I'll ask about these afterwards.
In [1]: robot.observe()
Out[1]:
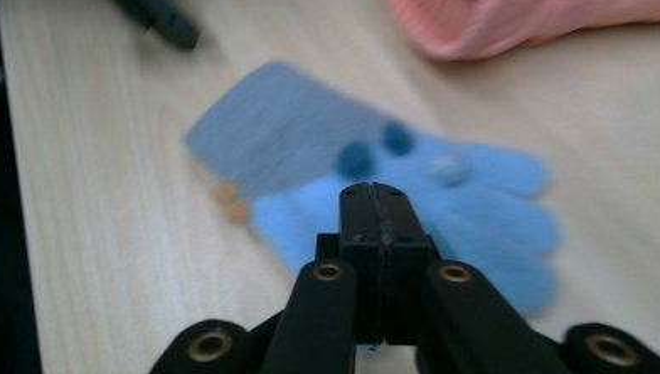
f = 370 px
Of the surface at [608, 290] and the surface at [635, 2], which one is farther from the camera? the surface at [635, 2]
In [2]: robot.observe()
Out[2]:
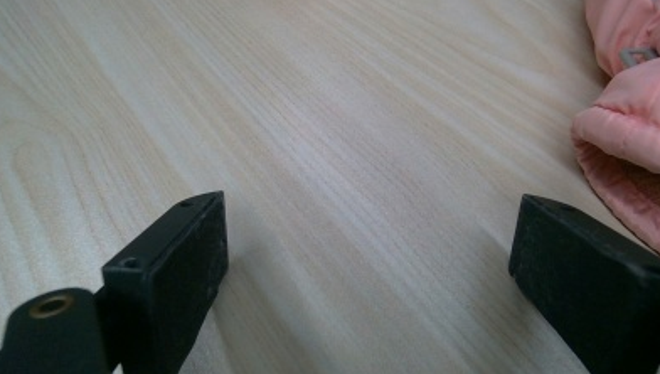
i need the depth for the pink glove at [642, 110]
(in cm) ~9.1 cm
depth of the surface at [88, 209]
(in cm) ~11.2 cm
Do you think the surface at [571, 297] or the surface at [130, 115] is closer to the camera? the surface at [571, 297]
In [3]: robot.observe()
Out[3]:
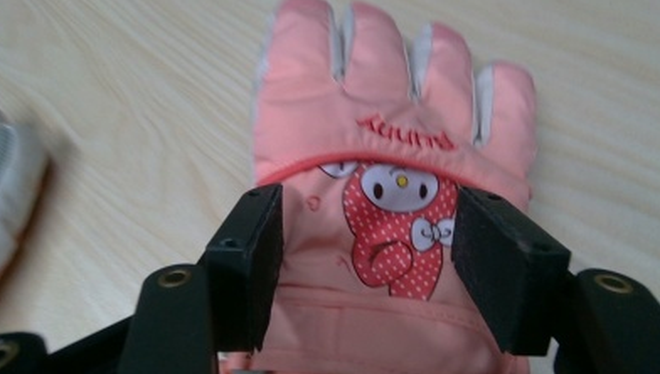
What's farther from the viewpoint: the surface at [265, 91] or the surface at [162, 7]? the surface at [162, 7]
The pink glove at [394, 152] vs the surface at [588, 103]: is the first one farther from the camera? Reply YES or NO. NO
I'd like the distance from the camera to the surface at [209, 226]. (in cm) ~16.1 cm
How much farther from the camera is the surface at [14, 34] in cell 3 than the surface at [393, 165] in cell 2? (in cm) 12.7 cm
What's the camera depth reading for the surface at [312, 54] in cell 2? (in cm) ~14.4 cm
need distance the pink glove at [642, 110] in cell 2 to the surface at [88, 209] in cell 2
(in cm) ~15.6 cm
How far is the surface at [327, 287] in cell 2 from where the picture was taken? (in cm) ~10.0 cm
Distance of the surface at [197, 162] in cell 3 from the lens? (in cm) ~17.7 cm
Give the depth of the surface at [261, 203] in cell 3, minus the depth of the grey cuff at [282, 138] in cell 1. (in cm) -4.6 cm
